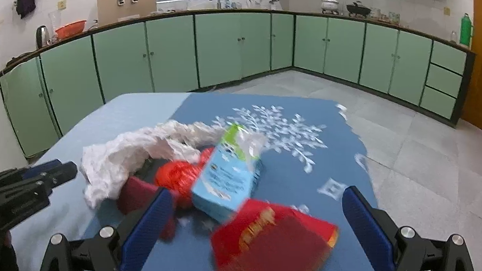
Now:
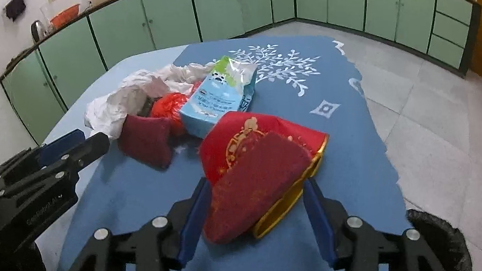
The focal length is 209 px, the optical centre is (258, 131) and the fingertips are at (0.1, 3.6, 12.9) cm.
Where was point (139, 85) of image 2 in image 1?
[144, 146]
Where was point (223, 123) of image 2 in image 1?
[240, 212]
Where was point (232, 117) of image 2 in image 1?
[248, 207]
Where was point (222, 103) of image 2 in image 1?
[233, 181]
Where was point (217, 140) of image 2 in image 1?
[232, 229]
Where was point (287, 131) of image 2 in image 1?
[302, 224]
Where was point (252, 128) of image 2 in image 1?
[267, 219]
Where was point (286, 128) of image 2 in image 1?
[302, 221]
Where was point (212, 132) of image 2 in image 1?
[228, 221]
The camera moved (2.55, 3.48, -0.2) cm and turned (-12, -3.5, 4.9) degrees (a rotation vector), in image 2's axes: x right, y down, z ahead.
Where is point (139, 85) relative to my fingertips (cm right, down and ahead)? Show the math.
Same point in image 1: (144, 146)
Lens distortion: too large to triangulate
Estimated depth ≈ 19.9 cm
Right of the camera ≈ -13.0 cm
Down from the camera ≈ -5.1 cm
From the fingertips = (right, down, depth) - fingertips = (-13.0, -5.1, 19.9) - (0.1, 3.6, 12.9) = (-13.1, -8.7, 7.0) cm
Between the fingers? no
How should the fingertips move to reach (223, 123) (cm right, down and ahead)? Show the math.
Same point in image 1: (240, 212)
Lens distortion: too large to triangulate
Estimated depth ≈ 14.9 cm
Right of the camera = (x - centre x) × depth / focal length = (223 - 258) × 14.9 / 209 = -2.5 cm
Down from the camera = (y - centre y) × depth / focal length = (123 - 131) × 14.9 / 209 = -0.6 cm
From the fingertips = (right, down, depth) - fingertips = (-2.5, -0.6, 14.9) - (0.1, 3.6, 12.9) = (-2.6, -4.2, 2.0) cm
Between the fingers? no
